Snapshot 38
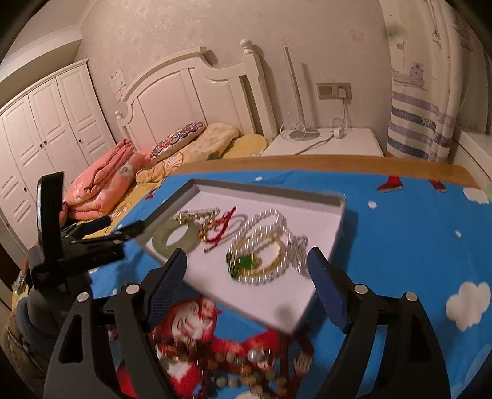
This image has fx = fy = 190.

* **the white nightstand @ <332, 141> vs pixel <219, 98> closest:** The white nightstand @ <332, 141>
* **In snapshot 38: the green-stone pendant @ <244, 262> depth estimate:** 20 cm
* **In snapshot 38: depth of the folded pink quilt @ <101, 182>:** 85 cm
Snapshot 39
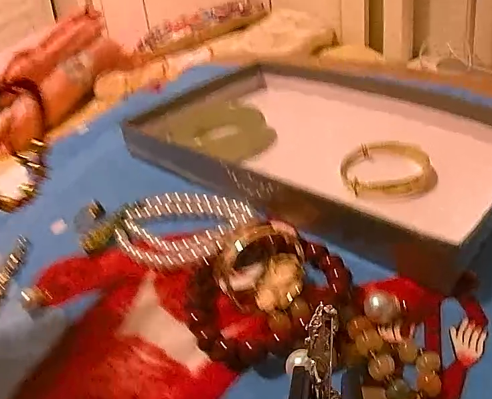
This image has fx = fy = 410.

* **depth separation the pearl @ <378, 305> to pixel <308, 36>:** 89 cm
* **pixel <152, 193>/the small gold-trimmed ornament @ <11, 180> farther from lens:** The small gold-trimmed ornament @ <11, 180>
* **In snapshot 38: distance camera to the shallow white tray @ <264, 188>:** 28 cm
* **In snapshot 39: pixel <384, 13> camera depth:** 100 cm
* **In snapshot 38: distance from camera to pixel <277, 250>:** 22 cm
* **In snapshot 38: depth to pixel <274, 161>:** 40 cm
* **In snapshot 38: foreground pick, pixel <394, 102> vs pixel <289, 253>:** Pixel <289, 253>
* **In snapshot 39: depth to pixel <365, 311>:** 17 cm
